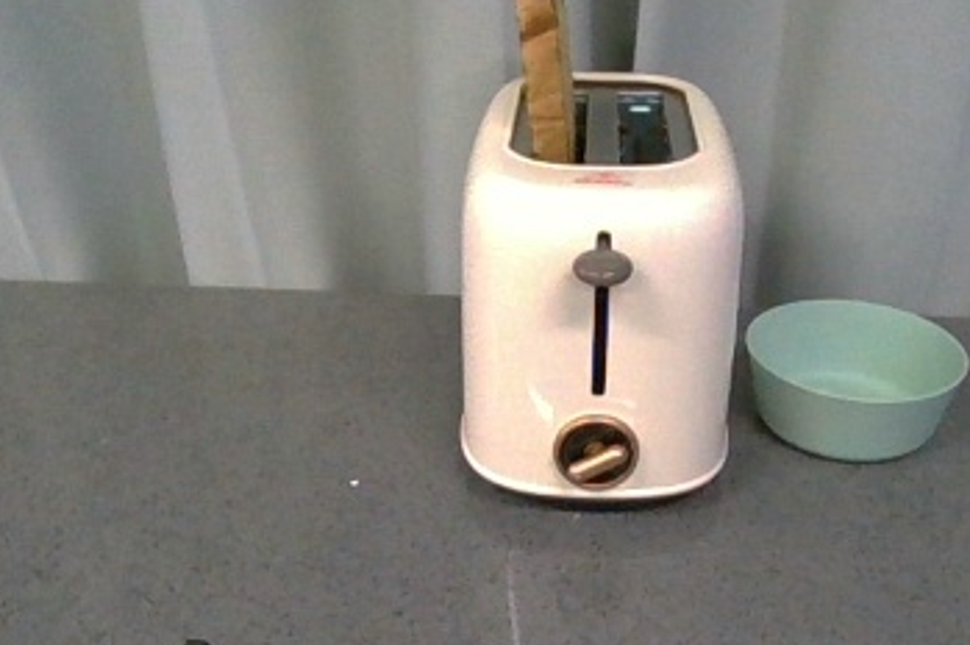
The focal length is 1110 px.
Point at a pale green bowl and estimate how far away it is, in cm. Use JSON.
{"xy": [888, 371], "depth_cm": 65.7}
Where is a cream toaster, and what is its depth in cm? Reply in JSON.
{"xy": [598, 265], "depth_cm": 44.6}
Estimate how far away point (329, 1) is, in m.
0.69
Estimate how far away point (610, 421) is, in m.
0.50
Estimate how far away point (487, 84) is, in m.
0.67
